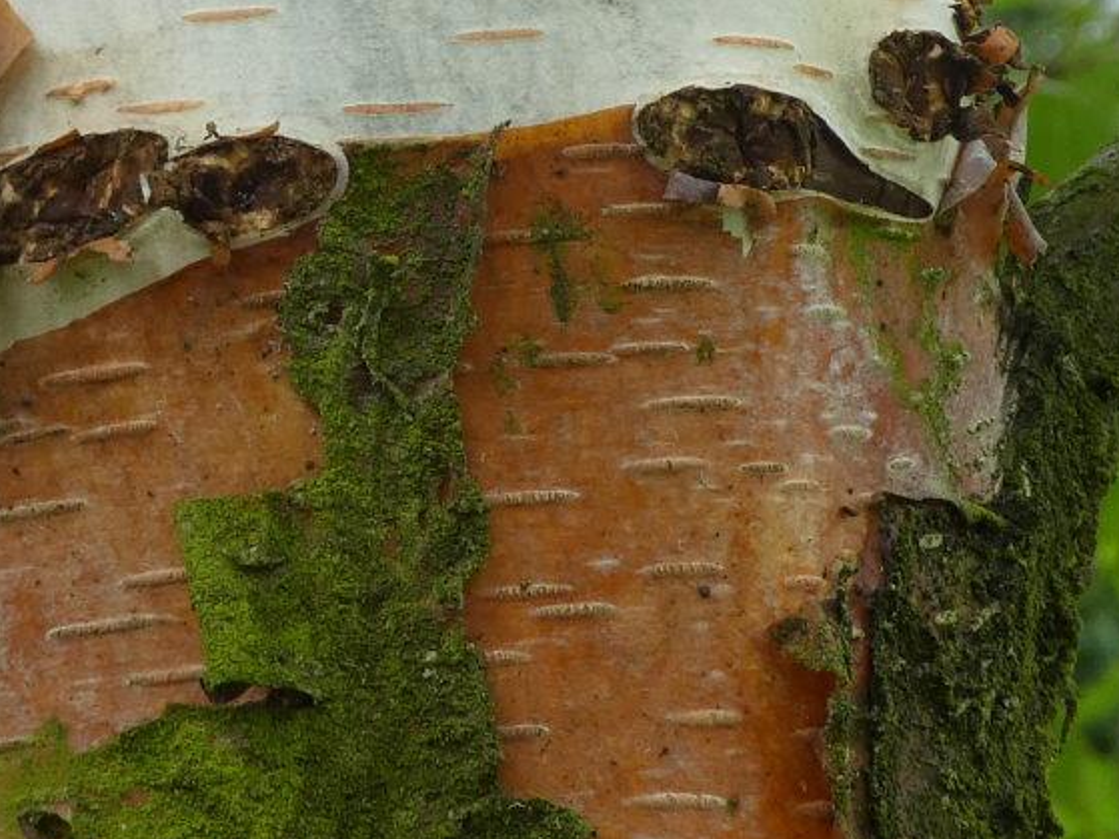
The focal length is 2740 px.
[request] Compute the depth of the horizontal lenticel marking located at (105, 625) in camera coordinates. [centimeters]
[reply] 53.0
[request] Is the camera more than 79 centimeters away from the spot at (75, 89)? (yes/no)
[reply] no
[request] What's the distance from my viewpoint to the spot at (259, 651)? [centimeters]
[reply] 51.7
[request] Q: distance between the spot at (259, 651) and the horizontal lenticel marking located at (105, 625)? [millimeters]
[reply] 33
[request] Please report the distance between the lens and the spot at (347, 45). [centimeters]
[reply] 53.5
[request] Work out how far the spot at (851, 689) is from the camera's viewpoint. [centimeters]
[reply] 53.6
